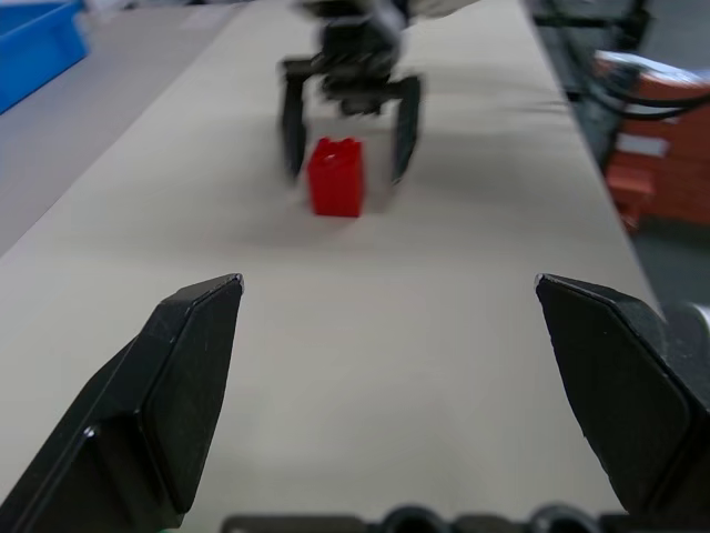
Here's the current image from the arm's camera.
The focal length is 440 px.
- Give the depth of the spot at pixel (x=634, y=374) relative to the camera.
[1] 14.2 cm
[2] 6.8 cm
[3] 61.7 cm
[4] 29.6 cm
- 2
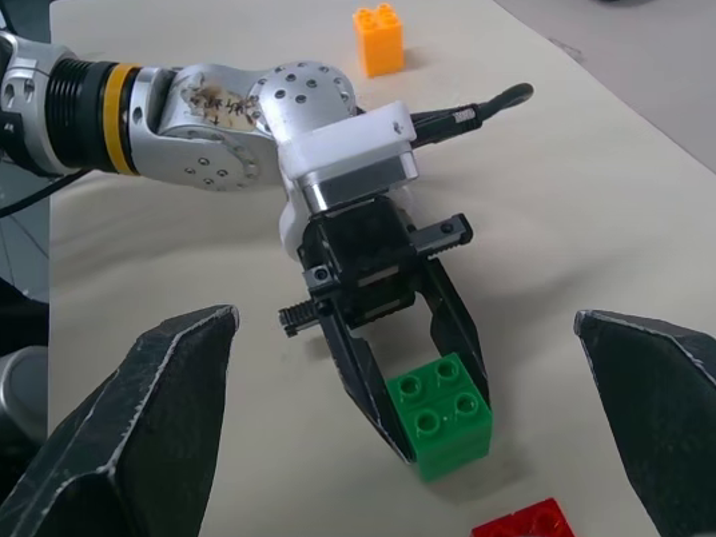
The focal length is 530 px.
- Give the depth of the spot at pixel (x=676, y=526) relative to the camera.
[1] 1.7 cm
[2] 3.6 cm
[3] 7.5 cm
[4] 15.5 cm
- 3
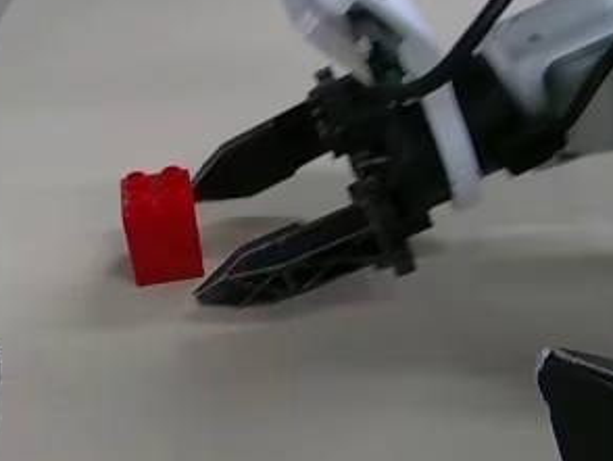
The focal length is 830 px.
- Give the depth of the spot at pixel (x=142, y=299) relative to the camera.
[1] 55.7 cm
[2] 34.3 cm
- 2
